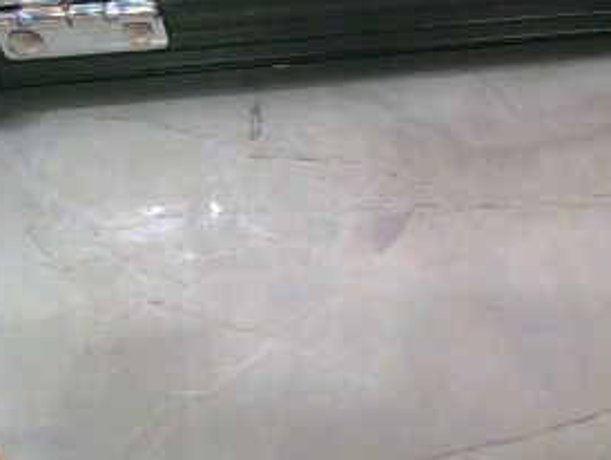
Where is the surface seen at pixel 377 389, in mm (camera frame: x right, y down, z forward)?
(13, 28, 158)

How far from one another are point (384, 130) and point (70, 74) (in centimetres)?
6.5

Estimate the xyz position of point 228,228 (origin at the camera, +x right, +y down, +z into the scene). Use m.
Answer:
(-0.015, 0.000, 0.180)

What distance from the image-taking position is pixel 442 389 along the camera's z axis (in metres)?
0.156

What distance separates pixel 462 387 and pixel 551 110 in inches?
2.68

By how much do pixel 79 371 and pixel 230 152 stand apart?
5.4cm

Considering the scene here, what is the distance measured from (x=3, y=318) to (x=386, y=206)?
0.247 feet

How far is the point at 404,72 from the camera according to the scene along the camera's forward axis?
0.644 feet

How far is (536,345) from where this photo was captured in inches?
6.25

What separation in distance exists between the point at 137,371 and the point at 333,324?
3.6cm

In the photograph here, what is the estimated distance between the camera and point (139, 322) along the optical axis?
17.1 centimetres

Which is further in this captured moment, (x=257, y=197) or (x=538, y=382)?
(x=257, y=197)

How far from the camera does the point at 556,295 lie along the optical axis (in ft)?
0.536

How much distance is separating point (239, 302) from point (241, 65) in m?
0.048

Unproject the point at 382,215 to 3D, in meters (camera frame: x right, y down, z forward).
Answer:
(0.016, -0.003, 0.178)

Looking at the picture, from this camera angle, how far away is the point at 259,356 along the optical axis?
16.4 centimetres

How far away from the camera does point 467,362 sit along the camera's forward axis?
15.9 cm

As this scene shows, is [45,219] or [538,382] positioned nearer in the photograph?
[538,382]

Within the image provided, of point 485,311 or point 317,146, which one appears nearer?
point 485,311

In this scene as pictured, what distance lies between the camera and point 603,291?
16.3 centimetres

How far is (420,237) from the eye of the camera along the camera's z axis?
0.570 ft
